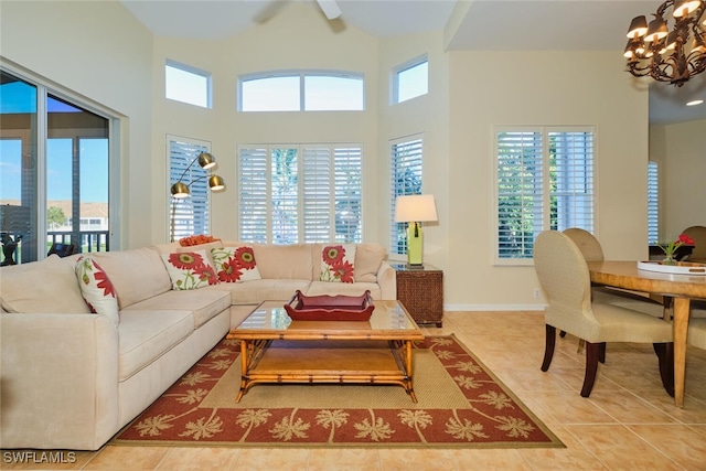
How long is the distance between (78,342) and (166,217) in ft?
11.6

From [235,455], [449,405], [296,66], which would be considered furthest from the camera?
[296,66]

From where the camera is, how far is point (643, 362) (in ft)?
8.84

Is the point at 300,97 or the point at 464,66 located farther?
the point at 300,97

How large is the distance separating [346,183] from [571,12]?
323 cm

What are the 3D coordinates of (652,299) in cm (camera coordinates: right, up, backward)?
(243, -52, -276)

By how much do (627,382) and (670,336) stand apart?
500 mm

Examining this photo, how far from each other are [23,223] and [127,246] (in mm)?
1286

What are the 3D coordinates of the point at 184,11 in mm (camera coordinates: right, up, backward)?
(-2163, 2879, -4379)

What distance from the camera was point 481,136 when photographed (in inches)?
167

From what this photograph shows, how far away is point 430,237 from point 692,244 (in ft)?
8.10

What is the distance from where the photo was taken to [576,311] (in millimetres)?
2186

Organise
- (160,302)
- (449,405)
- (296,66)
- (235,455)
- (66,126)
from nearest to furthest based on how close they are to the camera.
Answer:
1. (235,455)
2. (449,405)
3. (160,302)
4. (66,126)
5. (296,66)

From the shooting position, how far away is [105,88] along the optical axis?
374cm

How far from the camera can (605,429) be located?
5.87ft

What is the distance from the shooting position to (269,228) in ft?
16.9

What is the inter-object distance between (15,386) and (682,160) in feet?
30.1

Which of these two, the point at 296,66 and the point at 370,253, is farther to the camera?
the point at 296,66

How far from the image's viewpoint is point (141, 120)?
4387mm

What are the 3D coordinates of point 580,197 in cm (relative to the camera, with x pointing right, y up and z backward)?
(284, 47, -425)

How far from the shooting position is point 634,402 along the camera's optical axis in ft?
6.81

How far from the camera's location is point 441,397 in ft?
6.88
